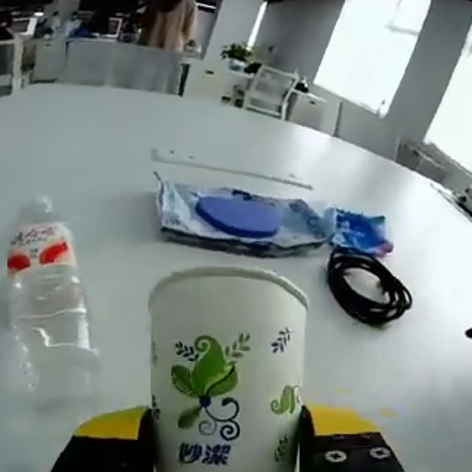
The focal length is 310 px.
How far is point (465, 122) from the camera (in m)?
1.786
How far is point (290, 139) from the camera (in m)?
0.806
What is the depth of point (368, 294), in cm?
34.0
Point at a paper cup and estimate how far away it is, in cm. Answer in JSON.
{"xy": [228, 323], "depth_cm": 9.5}
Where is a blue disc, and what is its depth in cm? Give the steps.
Pixel: (236, 217)
Endpoints: (197, 210), (279, 223)
Size in pixels = √((279 − 197)² + (223 − 210)²) = 83 px
True size ≈ 10.3 cm
Depth = focal length × true size ÷ size in pixels = 310 × 10.3 ÷ 83 = 38.5 cm
